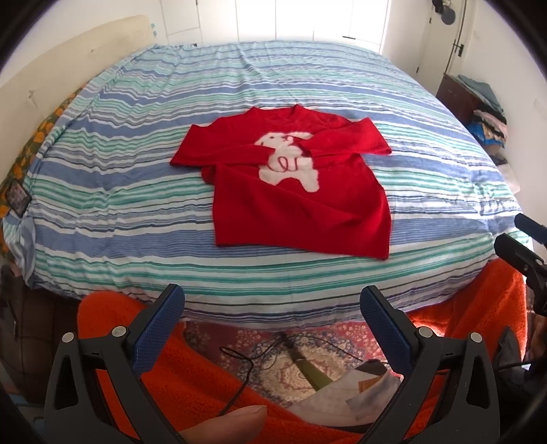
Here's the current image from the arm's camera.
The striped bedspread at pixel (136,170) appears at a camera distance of 43.3 centimeters.
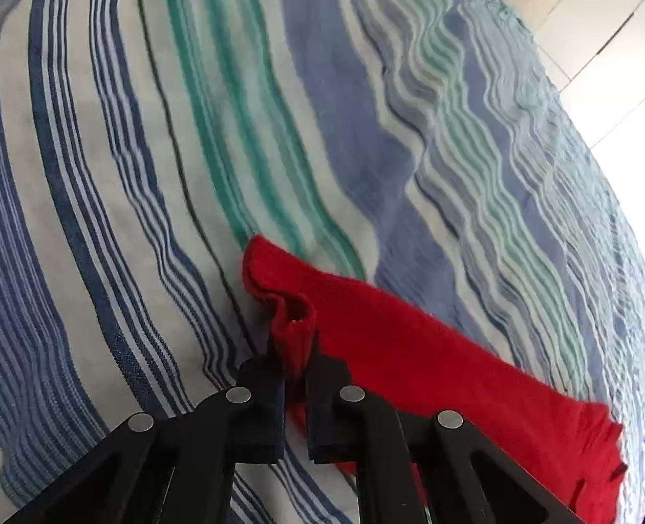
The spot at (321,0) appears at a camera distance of 13.9 centimeters.
